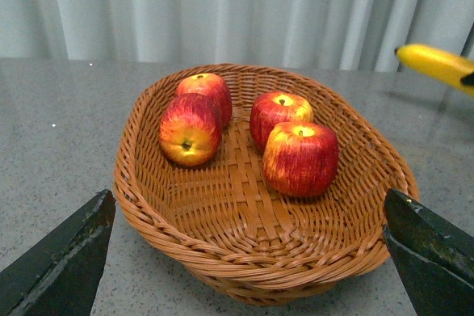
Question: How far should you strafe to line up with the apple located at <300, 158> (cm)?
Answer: right by 6

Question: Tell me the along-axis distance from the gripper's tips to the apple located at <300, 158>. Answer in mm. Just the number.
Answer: 143

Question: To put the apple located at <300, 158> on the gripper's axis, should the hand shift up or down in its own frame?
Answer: down

